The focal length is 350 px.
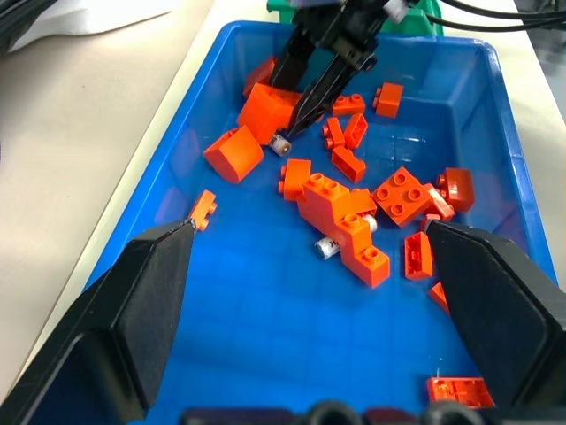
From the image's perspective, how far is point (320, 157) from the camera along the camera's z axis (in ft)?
0.924

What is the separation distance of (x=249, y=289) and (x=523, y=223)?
160 millimetres

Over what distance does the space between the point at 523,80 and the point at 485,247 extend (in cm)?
36.3

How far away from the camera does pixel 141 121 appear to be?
1.055 feet

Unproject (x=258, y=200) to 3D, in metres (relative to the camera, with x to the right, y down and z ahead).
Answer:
(-0.018, -0.010, 0.260)

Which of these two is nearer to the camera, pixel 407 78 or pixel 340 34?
pixel 340 34

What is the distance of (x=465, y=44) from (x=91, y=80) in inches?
14.02

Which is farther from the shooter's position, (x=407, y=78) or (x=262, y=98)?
(x=407, y=78)

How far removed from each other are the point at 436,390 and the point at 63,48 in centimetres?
47.9

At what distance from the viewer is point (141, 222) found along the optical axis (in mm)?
199

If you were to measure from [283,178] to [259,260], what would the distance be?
0.221 feet

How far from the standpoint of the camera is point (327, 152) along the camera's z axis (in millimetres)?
284

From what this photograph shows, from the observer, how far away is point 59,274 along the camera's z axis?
0.237m

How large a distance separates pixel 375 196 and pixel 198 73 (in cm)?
16.0

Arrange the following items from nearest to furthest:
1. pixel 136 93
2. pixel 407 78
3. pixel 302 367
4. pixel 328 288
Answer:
pixel 302 367, pixel 328 288, pixel 407 78, pixel 136 93

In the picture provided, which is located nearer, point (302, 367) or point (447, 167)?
point (302, 367)

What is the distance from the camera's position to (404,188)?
23.6 cm

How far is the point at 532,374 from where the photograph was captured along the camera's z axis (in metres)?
0.062

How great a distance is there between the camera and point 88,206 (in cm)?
26.8

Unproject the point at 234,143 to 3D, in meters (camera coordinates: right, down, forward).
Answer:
(-0.034, -0.050, 0.252)

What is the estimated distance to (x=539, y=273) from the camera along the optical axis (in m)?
0.067

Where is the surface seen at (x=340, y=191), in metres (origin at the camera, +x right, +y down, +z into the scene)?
(0.035, -0.013, 0.209)

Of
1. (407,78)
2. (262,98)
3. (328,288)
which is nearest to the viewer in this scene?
(328,288)
